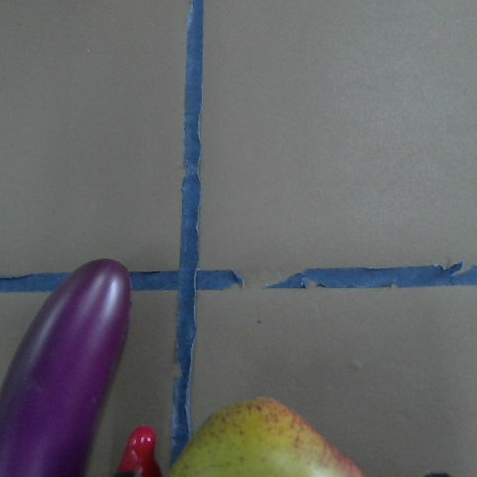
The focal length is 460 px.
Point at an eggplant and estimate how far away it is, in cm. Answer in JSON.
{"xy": [49, 406], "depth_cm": 18.8}
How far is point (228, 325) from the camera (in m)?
0.23
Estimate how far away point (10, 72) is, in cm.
28.9
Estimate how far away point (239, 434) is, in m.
0.15
